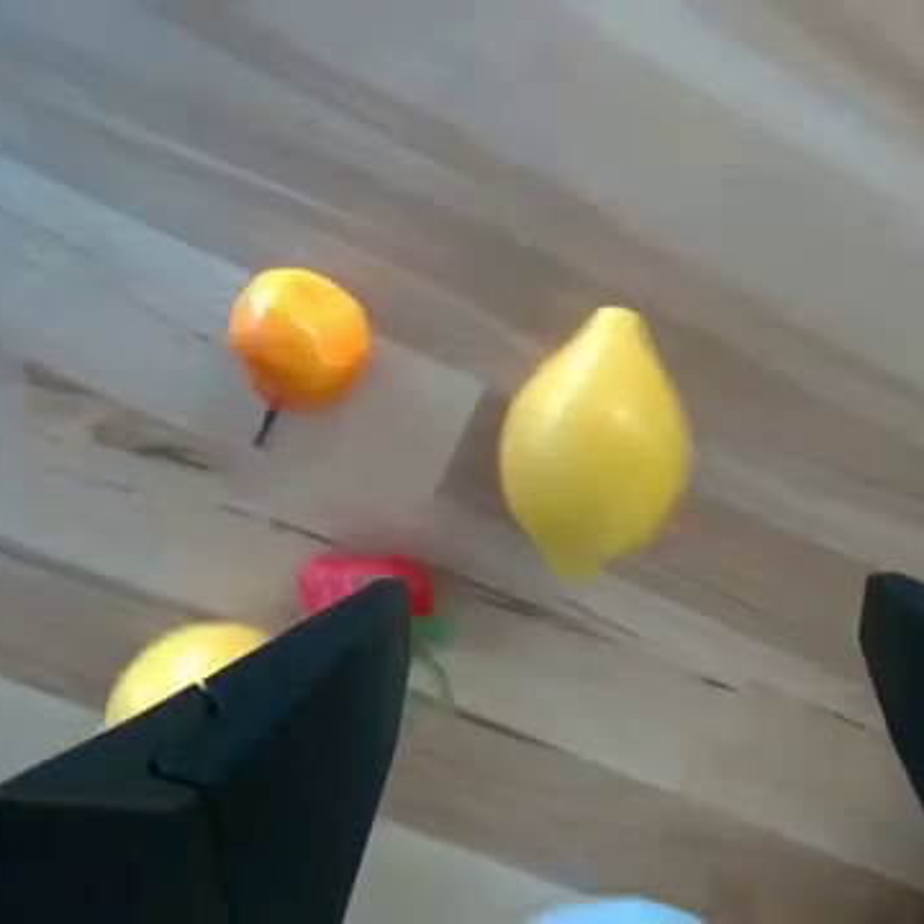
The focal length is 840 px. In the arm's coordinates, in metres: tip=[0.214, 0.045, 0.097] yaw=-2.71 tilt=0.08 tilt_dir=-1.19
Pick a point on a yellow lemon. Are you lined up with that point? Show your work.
Yellow lemon: pixel (594, 435)
Going straight down, the gripper lands at: (624, 456)
Error right in the image: about -0.007 m
Error up in the image: about 0.004 m
Image right, in the arm's axes = (cos(yaw), sin(yaw)) = (cos(-2.71), sin(-2.71)) = (-0.908, -0.418)
Image up, in the arm's axes = (-sin(yaw), cos(yaw)) = (0.418, -0.908)
Move = error right * image right + error up * image up = -0.007 * (-0.908, -0.418) + 0.004 * (0.418, -0.908) = (0.008, -0.001) m
Target = tip + move = (0.214, 0.045) + (0.008, -0.001) = (0.222, 0.044) m
Length of the move = sqrt(0.008^2 + (-0.001)^2) = 0.008 m
Lined up (within 0.02 m)? 0.008 < 0.02, so yes
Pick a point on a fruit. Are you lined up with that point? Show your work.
Fruit: pixel (304, 342)
Going straight down, the gripper lands at: (624, 456)
Error right in the image: about -0.071 m
Error up in the image: about 0.023 m
Image right, in the arm's axes = (cos(yaw), sin(yaw)) = (cos(-2.71), sin(-2.71)) = (-0.908, -0.418)
Image up, in the arm's axes = (-sin(yaw), cos(yaw)) = (0.418, -0.908)
Move = error right * image right + error up * image up = -0.071 * (-0.908, -0.418) + 0.023 * (0.418, -0.908) = (0.074, 0.009) m
Target = tip + move = (0.214, 0.045) + (0.074, 0.009) = (0.288, 0.054) m
Length of the move = sqrt(0.074^2 + 0.009^2) = 0.075 m
Lined up (within 0.02 m)? 0.075 >= 0.02, so no
